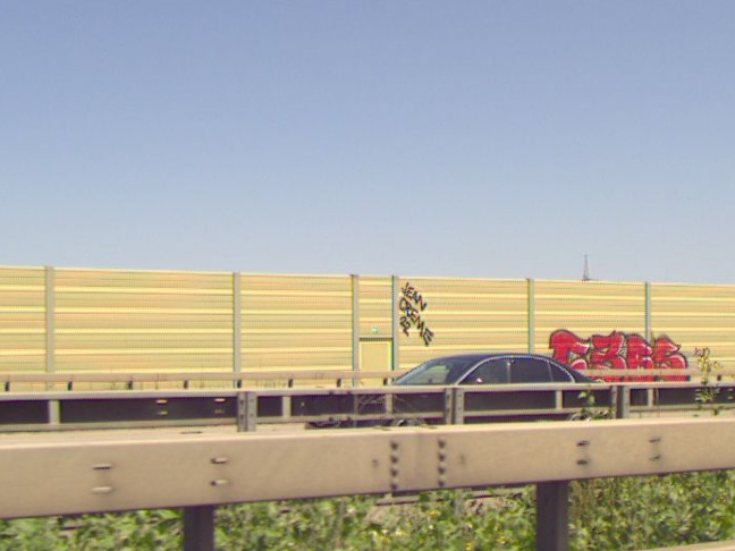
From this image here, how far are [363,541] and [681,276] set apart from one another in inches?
1423

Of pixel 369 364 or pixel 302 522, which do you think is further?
pixel 369 364

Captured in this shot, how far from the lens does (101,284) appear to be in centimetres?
2800

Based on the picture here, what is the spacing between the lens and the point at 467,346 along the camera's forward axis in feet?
111

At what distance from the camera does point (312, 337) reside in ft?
102

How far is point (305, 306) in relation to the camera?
102 feet

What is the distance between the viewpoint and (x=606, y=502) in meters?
6.21

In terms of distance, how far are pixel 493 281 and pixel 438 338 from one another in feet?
8.77

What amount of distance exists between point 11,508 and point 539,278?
3319 centimetres

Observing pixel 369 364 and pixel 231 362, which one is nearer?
pixel 231 362

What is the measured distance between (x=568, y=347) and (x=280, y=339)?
1035cm

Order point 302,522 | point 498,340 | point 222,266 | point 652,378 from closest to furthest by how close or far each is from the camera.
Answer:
point 302,522 < point 652,378 < point 222,266 < point 498,340

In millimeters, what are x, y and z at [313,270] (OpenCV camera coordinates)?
(-1512, -122, 31183)

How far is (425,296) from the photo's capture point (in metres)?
33.1

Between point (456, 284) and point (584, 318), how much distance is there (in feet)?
17.1

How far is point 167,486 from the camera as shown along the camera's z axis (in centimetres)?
300

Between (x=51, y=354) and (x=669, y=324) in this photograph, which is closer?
(x=51, y=354)

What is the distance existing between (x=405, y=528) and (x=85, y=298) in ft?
79.5

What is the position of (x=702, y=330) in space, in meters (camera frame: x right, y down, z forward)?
(11.71, 1.87, 39.09)

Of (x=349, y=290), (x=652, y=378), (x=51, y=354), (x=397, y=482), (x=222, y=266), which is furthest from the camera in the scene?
(x=349, y=290)

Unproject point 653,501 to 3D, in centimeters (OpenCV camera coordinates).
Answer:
(135, 103, 527)

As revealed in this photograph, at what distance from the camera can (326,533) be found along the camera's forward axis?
161 inches

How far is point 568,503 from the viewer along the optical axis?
19.8 ft
